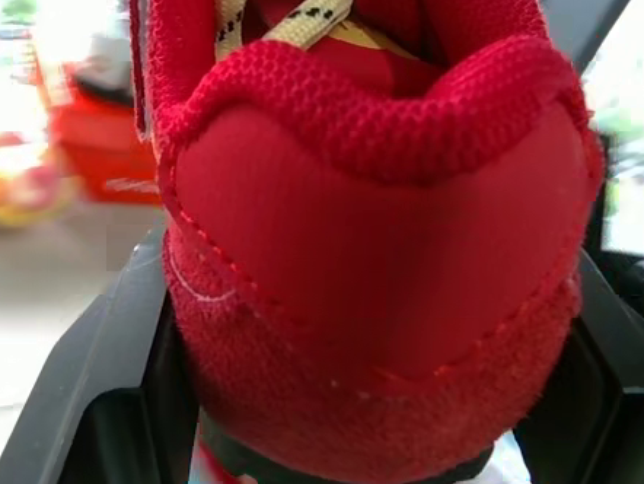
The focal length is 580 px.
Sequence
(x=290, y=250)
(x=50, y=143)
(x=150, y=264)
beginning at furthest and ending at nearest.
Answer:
(x=50, y=143)
(x=150, y=264)
(x=290, y=250)

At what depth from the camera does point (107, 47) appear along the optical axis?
0.42m

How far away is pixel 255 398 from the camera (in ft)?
0.21

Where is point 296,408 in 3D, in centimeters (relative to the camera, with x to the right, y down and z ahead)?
(-0.3, 1.8, 6.3)

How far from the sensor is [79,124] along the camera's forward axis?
0.41m

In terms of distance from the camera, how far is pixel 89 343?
0.07 metres

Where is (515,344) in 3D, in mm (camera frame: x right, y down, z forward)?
(20, 11, 62)

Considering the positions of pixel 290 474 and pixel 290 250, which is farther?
pixel 290 474

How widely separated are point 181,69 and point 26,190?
35.3cm

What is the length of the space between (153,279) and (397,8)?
49mm

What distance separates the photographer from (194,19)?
2.64 inches

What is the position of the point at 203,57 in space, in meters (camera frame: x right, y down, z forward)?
(-0.014, -0.022, 0.067)

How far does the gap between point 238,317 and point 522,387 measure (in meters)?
0.03

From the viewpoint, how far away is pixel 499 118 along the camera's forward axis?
0.06 metres

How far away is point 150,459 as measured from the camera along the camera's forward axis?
0.07m

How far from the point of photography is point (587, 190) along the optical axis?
6.3 cm

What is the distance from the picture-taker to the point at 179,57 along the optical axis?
0.07 meters

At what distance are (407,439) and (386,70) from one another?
4.6 centimetres

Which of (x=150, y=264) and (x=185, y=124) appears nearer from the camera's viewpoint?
(x=185, y=124)

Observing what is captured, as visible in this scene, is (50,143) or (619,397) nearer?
(619,397)

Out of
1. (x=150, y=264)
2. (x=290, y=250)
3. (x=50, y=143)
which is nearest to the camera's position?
(x=290, y=250)
